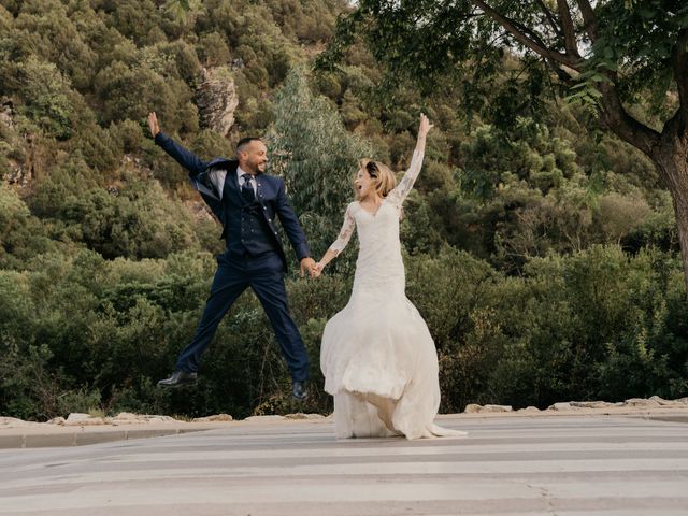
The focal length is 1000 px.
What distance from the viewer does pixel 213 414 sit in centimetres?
1789

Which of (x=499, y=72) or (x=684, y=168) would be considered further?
(x=499, y=72)

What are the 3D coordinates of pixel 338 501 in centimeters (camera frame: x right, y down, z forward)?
(-3, 122, 503)

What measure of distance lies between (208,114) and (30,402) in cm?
5766

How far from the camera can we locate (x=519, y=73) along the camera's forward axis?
19281 mm

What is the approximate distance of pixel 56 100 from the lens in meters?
67.1

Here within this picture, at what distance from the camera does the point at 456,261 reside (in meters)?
20.1

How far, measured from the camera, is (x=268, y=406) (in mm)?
17203

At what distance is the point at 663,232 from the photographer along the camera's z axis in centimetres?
4494

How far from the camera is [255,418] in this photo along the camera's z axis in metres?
13.4

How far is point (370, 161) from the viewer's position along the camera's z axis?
8773 millimetres

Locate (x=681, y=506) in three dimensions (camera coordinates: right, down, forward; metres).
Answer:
(1.63, 1.20, 4.86)

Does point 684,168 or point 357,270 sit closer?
point 357,270

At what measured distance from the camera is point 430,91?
18.8 m

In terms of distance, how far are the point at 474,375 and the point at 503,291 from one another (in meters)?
2.52

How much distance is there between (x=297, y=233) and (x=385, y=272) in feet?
4.16

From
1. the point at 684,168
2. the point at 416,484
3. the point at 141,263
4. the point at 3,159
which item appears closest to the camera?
the point at 416,484

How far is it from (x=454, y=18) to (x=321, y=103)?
2321cm

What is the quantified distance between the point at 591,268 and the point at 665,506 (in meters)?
13.3

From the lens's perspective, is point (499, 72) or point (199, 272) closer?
point (499, 72)

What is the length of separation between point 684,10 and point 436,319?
8427 mm

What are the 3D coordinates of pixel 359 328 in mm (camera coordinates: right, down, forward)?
(126, 568, 8094)

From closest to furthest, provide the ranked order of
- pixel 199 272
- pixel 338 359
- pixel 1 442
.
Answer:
pixel 338 359
pixel 1 442
pixel 199 272
